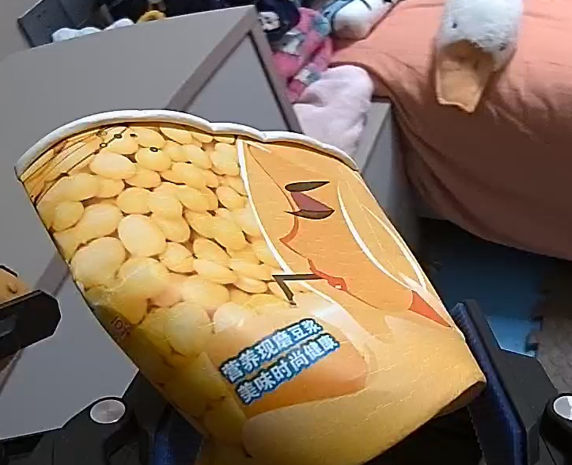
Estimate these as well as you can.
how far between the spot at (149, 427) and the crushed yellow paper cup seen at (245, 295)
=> roughly 0.031 m
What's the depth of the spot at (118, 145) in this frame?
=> roughly 0.106 m
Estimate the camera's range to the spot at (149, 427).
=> roughly 0.081 m
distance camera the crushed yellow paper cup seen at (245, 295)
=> roughly 0.083 m
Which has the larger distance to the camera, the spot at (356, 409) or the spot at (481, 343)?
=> the spot at (481, 343)
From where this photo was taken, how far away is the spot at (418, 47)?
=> roughly 0.764 m
